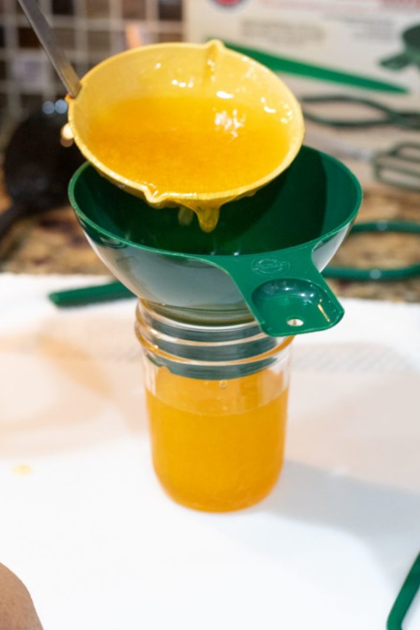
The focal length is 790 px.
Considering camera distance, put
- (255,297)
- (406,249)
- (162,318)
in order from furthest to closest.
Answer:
1. (406,249)
2. (162,318)
3. (255,297)

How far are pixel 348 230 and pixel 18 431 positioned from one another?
29 cm

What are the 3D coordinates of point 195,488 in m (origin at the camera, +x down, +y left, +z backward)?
(0.11, 0.01, -0.50)

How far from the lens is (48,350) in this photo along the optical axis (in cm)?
65

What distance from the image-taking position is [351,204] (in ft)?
1.48

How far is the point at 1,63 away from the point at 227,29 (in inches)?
14.8

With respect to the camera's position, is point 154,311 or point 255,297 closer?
point 255,297

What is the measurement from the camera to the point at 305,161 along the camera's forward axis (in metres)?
0.50

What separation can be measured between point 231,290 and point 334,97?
53cm

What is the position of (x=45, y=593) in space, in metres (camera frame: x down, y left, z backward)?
(0.16, 0.09, -0.44)

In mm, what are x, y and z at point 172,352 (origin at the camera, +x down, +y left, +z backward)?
(22, 22, -464)

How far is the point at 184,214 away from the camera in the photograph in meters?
0.52

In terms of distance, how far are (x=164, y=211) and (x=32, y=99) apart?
25.9 inches

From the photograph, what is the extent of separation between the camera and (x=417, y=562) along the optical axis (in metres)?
0.46

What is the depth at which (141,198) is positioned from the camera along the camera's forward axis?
48 centimetres

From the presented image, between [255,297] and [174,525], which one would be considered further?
[174,525]

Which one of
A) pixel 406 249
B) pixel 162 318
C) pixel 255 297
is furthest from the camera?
pixel 406 249

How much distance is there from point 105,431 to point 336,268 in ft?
1.00

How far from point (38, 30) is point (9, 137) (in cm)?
56

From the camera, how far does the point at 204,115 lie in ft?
1.66

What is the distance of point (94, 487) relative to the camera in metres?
0.52

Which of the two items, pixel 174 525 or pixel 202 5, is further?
pixel 202 5

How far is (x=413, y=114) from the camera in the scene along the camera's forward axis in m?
0.85
